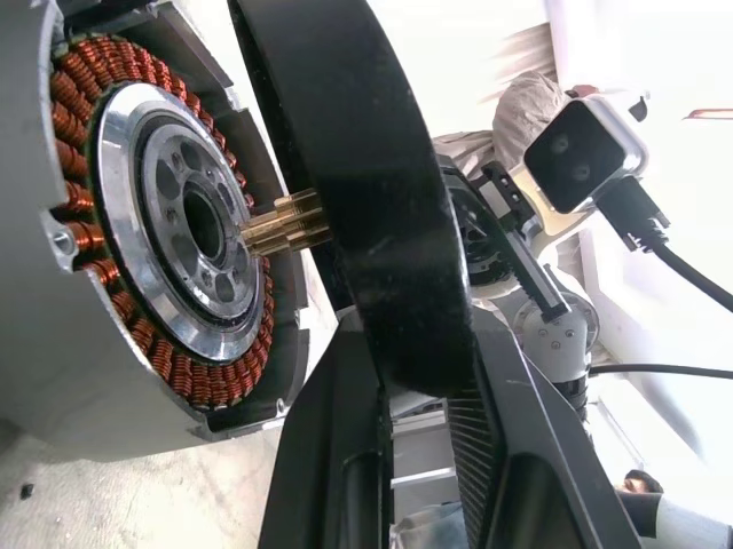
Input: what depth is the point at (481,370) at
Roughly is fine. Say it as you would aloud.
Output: Sixty-six millimetres
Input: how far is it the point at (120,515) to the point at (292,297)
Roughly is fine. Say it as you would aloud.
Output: Ninety-one millimetres
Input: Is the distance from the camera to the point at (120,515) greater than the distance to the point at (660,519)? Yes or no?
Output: No
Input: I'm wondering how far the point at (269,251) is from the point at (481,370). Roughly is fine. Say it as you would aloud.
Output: Fifty-six millimetres
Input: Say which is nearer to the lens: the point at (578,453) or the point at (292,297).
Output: The point at (578,453)
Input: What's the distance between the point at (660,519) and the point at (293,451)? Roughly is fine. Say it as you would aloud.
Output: Three hundred sixty-three millimetres
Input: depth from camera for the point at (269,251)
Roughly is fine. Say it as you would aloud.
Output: One hundred one millimetres
